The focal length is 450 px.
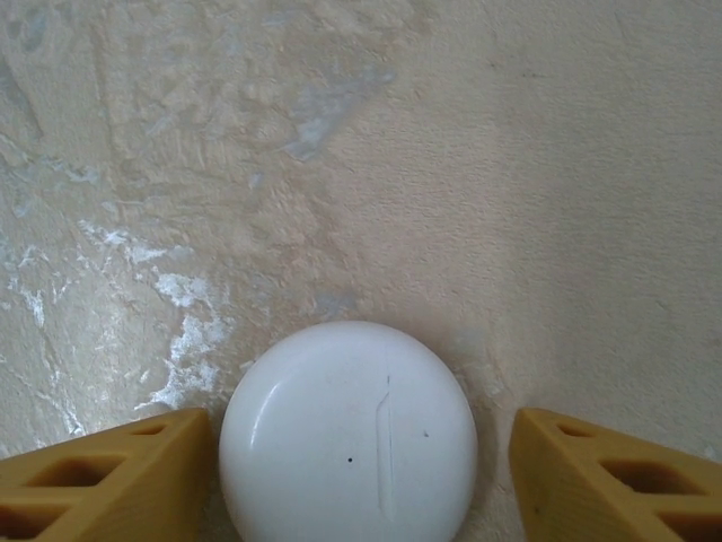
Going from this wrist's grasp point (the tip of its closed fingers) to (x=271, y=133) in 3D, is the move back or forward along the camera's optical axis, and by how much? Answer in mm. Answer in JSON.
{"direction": "forward", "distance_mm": 18}

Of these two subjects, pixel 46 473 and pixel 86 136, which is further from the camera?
pixel 86 136

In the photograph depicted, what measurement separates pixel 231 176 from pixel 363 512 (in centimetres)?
7.9

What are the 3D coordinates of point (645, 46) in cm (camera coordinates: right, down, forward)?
(7.9, -6.1, 12.2)

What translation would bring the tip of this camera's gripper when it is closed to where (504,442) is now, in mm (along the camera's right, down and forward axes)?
(32, 5, 6)

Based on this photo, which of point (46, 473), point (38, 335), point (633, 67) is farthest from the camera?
point (633, 67)

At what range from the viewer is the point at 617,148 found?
11.5cm

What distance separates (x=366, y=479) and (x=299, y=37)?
10.7 centimetres

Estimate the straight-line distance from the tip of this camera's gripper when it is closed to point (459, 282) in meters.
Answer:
0.041

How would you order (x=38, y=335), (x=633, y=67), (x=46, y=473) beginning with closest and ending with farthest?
(x=46, y=473) → (x=38, y=335) → (x=633, y=67)

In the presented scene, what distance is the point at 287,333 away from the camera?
0.336 feet

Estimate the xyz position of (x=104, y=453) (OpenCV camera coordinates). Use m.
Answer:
(-0.042, 0.030, 0.072)

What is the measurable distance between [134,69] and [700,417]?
0.162 meters

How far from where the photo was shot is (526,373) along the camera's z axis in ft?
0.339

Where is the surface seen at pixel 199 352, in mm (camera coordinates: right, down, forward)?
(-36, 19, 101)

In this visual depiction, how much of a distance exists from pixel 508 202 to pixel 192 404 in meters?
0.089

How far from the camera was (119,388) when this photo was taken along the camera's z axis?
98mm

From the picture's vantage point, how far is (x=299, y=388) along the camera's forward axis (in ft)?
0.264

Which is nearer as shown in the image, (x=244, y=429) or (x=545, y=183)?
(x=244, y=429)

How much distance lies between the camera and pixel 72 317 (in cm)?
10.1

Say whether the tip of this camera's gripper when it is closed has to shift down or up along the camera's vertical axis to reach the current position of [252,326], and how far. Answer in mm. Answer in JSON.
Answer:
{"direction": "up", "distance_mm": 20}

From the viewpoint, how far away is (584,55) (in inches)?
4.73

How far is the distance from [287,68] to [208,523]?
0.358ft

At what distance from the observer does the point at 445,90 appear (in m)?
0.116

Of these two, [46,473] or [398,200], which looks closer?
[46,473]

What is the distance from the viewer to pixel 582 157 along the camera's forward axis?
11.4 centimetres

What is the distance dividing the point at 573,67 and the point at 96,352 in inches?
5.51
